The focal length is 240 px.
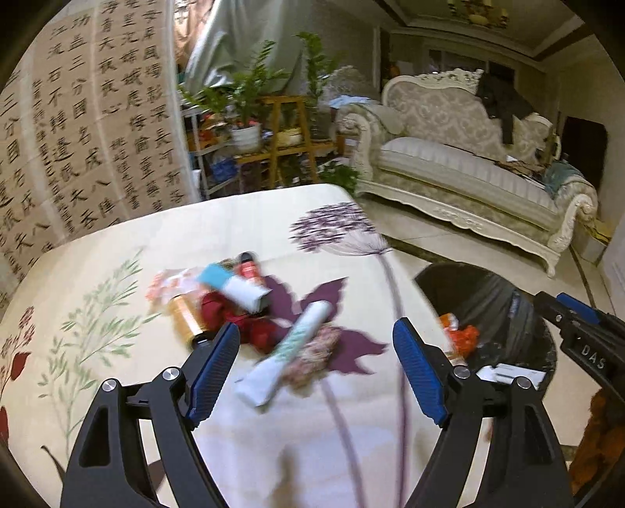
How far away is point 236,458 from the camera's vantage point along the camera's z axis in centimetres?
11.0

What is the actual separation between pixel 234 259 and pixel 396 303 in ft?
0.58

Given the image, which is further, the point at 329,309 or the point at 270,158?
the point at 270,158

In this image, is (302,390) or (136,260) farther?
(136,260)

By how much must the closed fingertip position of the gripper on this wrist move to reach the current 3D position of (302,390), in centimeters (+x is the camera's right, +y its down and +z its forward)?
(-0.8, 5.4, 2.0)

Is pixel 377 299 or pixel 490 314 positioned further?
pixel 490 314

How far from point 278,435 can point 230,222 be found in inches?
10.97

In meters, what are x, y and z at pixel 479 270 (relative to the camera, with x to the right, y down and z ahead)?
(0.289, 0.014, 0.352)

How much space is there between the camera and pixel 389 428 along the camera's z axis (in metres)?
0.12

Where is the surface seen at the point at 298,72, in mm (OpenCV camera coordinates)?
(-113, -1280, 1232)

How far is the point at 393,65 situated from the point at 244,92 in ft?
14.64

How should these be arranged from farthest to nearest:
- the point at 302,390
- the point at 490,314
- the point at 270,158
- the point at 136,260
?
the point at 270,158
the point at 490,314
the point at 136,260
the point at 302,390

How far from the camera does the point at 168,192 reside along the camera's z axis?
0.86 metres

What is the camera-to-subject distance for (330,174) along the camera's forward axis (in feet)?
4.54

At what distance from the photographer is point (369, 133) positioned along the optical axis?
132.9 centimetres

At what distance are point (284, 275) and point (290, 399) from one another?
0.12m

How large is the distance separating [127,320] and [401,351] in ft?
0.83

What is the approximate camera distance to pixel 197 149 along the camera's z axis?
1.05m

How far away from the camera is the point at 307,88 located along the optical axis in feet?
3.39

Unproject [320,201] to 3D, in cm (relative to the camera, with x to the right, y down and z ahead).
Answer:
(0.8, -9.3, 35.7)

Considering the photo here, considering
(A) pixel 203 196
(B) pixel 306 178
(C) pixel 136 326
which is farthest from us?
(B) pixel 306 178

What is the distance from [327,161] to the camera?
2.35 meters

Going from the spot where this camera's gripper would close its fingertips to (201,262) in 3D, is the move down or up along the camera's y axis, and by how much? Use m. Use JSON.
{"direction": "up", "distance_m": 0.035}

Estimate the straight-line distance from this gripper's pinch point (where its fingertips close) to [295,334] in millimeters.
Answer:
49

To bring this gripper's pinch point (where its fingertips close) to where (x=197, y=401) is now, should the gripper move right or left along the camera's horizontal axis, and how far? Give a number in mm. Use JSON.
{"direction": "left", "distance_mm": 39}

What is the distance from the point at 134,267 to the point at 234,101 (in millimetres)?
1062

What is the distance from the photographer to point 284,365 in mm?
156
